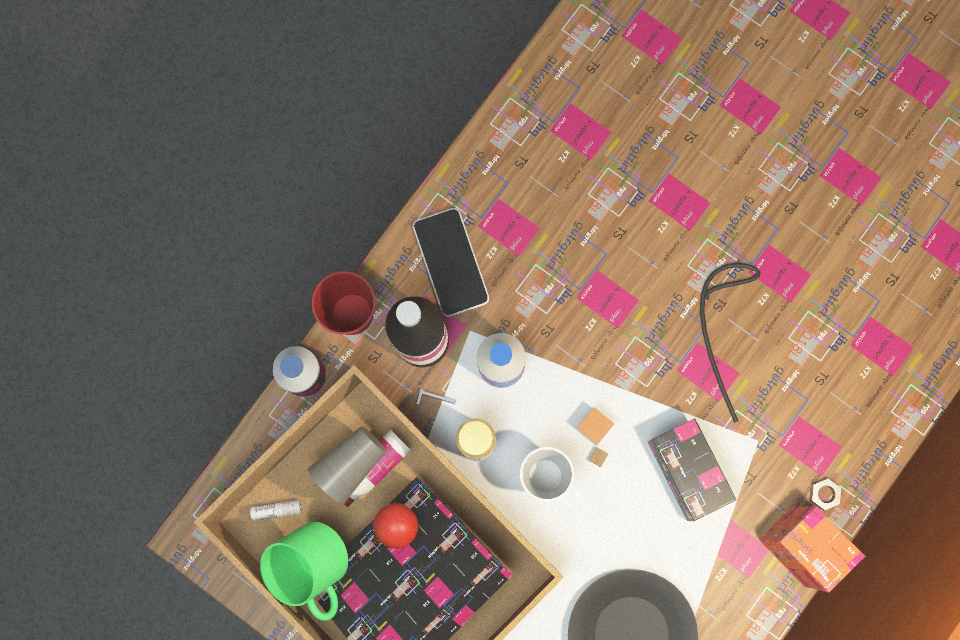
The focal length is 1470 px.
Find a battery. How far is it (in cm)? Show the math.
Pixel: (276, 510)
Edge pixels: (250, 514), (301, 506)
Size in the image = √((301 - 250)² + (514 - 506)²) = 52 px
Physical size ≈ 7.3 cm
Depth = focal length · physical size / size in the image = 1470 · 7.3 / 52 = 206.4 cm
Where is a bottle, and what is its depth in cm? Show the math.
Pixel: (417, 331)
Edge pixels: (392, 344), (442, 319)
Size in the image = √((442 - 392)² + (344 - 319)²) = 56 px
Physical size ≈ 7.3 cm
Depth = focal length · physical size / size in the image = 1470 · 7.3 / 56 = 191.6 cm
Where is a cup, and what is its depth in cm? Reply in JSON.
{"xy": [344, 303], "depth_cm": 211.5}
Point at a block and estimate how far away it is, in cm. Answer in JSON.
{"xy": [595, 426], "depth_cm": 205.0}
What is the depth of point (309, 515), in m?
2.08
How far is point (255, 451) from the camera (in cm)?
209.4
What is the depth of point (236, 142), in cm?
310.2
